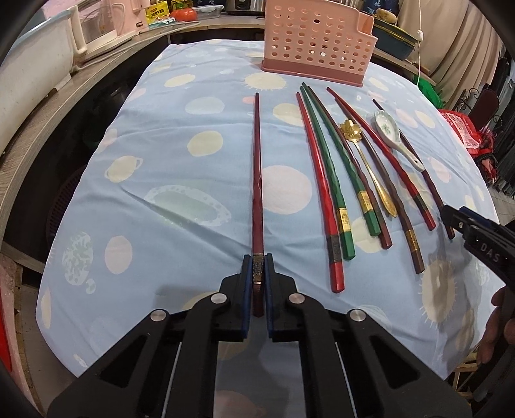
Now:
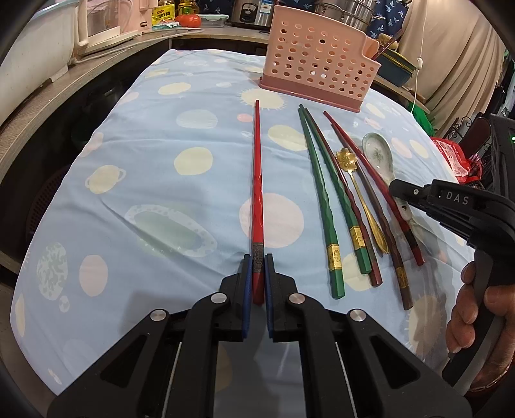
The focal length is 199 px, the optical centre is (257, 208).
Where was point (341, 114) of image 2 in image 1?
[343, 89]
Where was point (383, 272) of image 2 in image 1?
[393, 235]
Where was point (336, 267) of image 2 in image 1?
[345, 229]
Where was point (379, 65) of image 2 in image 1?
[376, 39]
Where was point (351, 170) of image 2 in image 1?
[356, 140]
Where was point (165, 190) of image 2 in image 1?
[181, 171]
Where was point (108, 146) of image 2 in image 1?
[122, 139]
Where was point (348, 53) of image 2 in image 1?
[343, 30]
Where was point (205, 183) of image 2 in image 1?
[217, 161]
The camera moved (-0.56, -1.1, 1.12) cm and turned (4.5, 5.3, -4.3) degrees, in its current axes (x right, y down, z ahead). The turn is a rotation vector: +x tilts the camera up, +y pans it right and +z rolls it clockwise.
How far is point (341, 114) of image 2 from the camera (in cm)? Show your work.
In image 1: (343, 89)
Lens distortion: too large to triangulate
Depth by eye ≈ 27.0 cm
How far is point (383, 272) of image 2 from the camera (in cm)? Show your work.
In image 1: (393, 235)
Lens distortion: too large to triangulate
Depth by eye ≈ 13.5 cm
